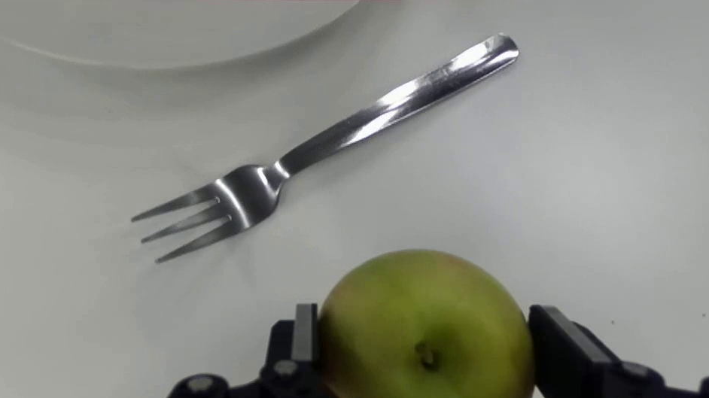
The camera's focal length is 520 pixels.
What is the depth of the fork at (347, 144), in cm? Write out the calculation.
Real span ≈ 17.8 cm
Edges: (161, 238), (516, 60)
Apparent span = √((516 − 161)² + (238 − 60)²) = 397 px
Distance from the camera = focal length × real span ÷ apparent span = 520 × 17.8 ÷ 397 = 23.3 cm
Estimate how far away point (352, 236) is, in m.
0.221
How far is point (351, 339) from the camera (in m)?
0.150
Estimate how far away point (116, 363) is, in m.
0.206
